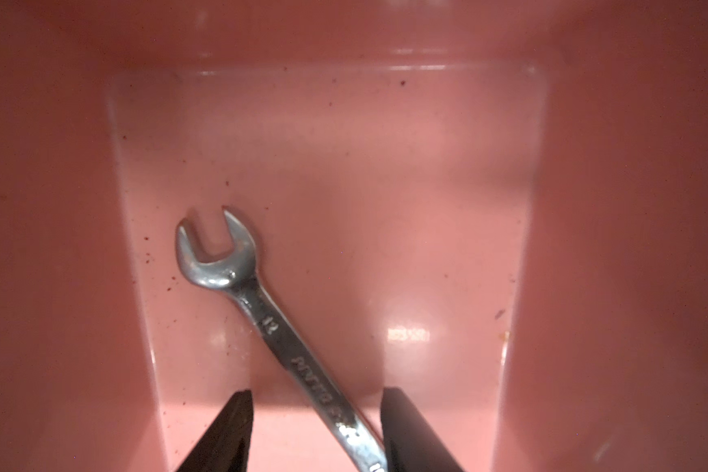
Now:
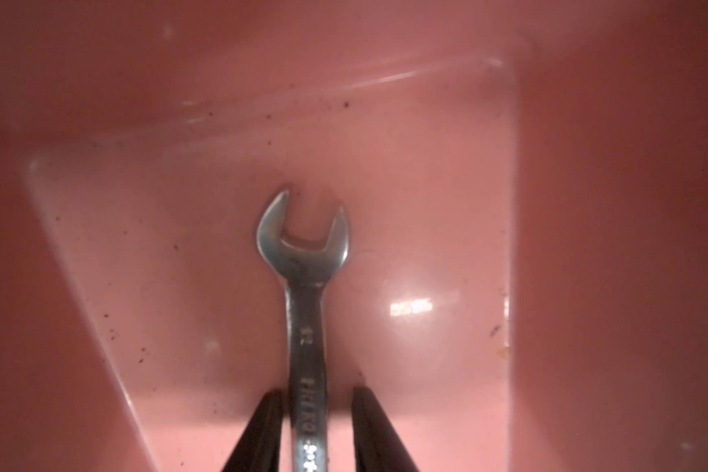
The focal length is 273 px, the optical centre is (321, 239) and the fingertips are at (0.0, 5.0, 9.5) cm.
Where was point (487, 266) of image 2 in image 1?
[500, 251]
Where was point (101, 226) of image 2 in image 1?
[162, 152]
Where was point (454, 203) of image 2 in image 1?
[480, 189]
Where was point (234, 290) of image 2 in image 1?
[272, 233]
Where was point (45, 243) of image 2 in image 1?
[109, 158]
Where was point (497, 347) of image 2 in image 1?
[499, 330]
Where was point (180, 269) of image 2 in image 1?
[226, 205]
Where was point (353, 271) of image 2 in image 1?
[383, 236]
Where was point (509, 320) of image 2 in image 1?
[514, 306]
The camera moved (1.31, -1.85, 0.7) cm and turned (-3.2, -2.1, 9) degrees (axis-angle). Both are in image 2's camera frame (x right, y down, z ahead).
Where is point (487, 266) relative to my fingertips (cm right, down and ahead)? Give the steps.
Match in image 1: (500, 251)
Lens distortion: small
Without the rotation = (500, 251) rotated by (3.2, 2.1, -9) degrees = (513, 206)
Disparity in y = 206 - 266 = -60 px
Pixels from centre = 206 - 239 = -33 px
Depth = (focal length · move down - pixels from centre · move ahead) / disparity = (273 · (-1.85) - (-33) · 0.7) / (-60) = (-505.05 - (-23.1)) / (-60) = -481.95 / (-60) = 8.0 cm
Right of the camera = (x - centre x) · depth / focal length = (487 - 321) · 8.0 / 273 = 4.9 cm
Down from the camera = (y - centre y) · depth / focal length = (266 - 239) · 8.0 / 273 = 0.8 cm
Offset = (right, down, depth) - fingertips = (4.9, 0.8, 8.0) - (0.0, 5.0, 9.5) = (4.9, -4.2, -1.5) cm
Between the fingers? no
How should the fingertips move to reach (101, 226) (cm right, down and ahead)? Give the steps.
Match in image 1: (162, 152)
Lens distortion: small
Without the rotation = (162, 152) rotated by (3.2, 2.1, -9) degrees = (160, 162)
Disparity in y = 162 - 226 = -64 px
Pixels from centre = 162 - 239 = -77 px
Depth = (focal length · move down - pixels from centre · move ahead) / disparity = (273 · (-1.85) - (-77) · 0.7) / (-64) = (-505.05 - (-53.9)) / (-64) = -451.15 / (-64) = 7.0 cm
Right of the camera = (x - centre x) · depth / focal length = (101 - 321) · 7.0 / 273 = -5.6 cm
Down from the camera = (y - centre y) · depth / focal length = (226 - 239) · 7.0 / 273 = -0.3 cm
Offset = (right, down, depth) - fingertips = (-5.6, -0.3, 7.0) - (0.0, 5.0, 9.5) = (-5.6, -5.3, -2.5) cm
Between the fingers? no
